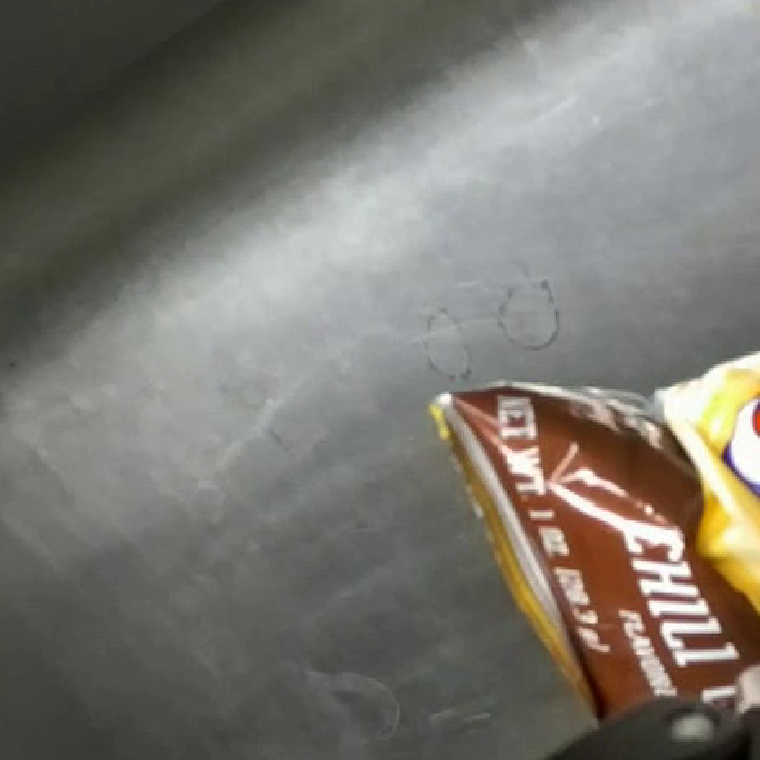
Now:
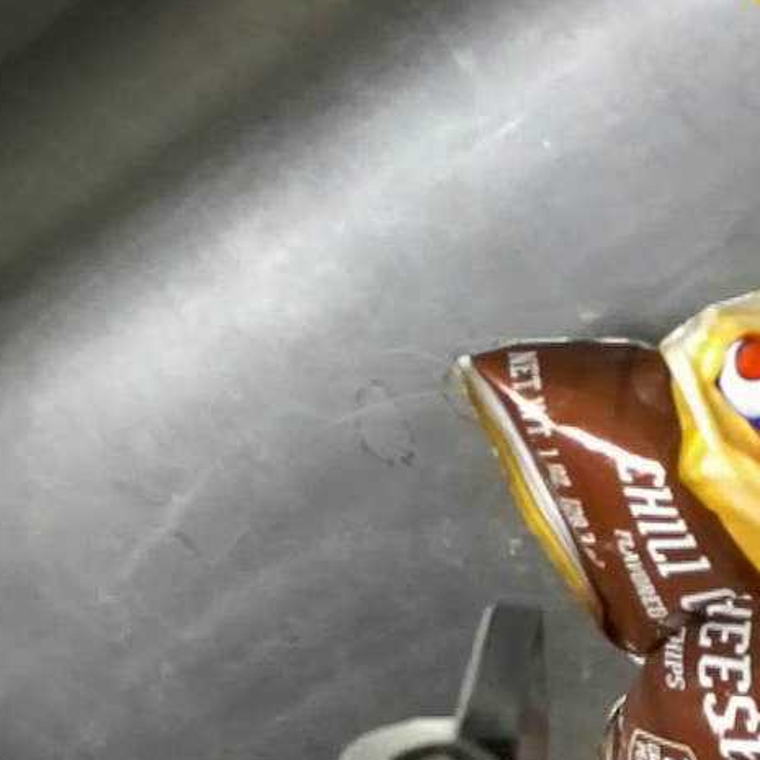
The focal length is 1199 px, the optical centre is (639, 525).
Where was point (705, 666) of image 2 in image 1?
moved
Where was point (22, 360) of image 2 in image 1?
[150, 280]
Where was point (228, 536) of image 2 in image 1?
[312, 435]
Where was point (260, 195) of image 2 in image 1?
[359, 151]
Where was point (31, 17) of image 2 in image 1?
[197, 0]
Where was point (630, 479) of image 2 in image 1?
moved
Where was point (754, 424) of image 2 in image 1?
moved
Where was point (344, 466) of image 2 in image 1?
[413, 379]
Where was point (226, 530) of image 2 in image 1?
[311, 429]
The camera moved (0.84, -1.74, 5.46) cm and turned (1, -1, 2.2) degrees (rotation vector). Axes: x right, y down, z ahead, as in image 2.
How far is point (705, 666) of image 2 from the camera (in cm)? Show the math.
In image 1: it moved, so can't triangulate
Depth by eye ≈ 18.9 cm
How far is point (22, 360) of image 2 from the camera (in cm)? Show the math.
In image 1: (150, 280)
Lens distortion: small
With the camera's turn undone = (150, 280) rotated by (-1, 1, -2.2) degrees = (167, 322)
Parallax in x = 167 - 22 = 145 px
Pixels from centre = 167 - 639 = -472 px
Depth = (focal length * move right - pixels from centre * move ahead) / parallax = (1199 * 0.84 - (-472) * 5.46) / 145 = (1007.16 - (-2577.12)) / 145 = 3584.28 / 145 = 24.7 cm
